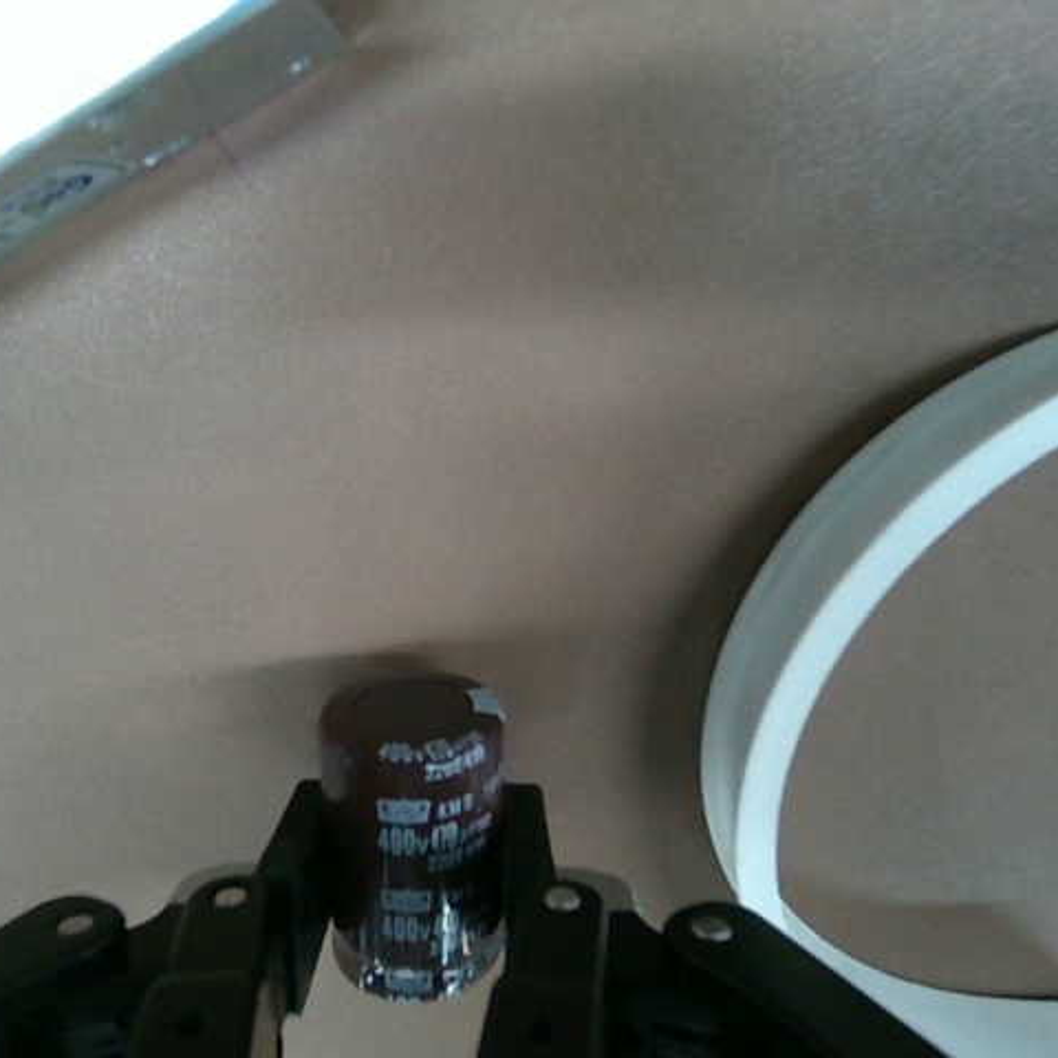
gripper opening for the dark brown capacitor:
2.6cm
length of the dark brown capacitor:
5.1cm
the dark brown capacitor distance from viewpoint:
12.8cm
